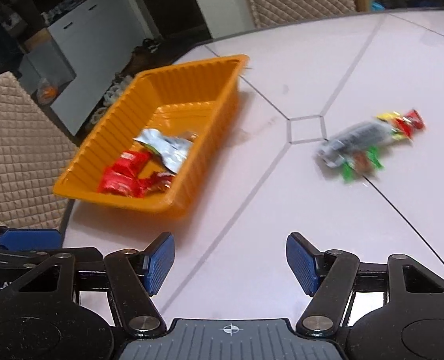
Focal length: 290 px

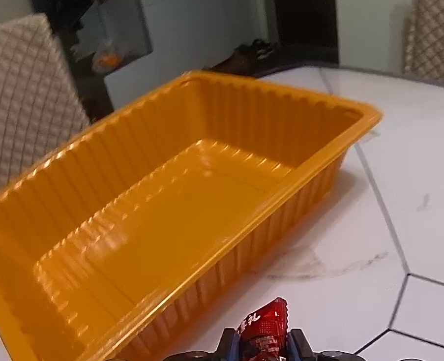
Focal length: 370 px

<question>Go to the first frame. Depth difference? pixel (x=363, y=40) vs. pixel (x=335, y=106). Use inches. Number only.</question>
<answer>3.3</answer>
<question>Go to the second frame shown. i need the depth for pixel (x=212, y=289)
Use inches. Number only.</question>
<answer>7.6</answer>
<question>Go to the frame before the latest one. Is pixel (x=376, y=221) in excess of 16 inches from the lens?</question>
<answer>no</answer>
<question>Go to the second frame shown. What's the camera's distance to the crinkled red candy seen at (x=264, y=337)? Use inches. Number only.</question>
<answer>4.7</answer>
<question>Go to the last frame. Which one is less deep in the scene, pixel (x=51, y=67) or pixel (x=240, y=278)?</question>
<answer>pixel (x=240, y=278)</answer>
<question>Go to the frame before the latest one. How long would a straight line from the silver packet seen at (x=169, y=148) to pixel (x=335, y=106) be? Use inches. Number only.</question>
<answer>9.1</answer>
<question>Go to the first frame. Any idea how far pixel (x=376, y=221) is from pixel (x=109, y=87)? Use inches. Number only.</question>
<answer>103.4</answer>
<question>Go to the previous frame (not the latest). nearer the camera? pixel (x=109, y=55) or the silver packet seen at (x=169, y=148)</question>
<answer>silver packet seen at (x=169, y=148)</answer>
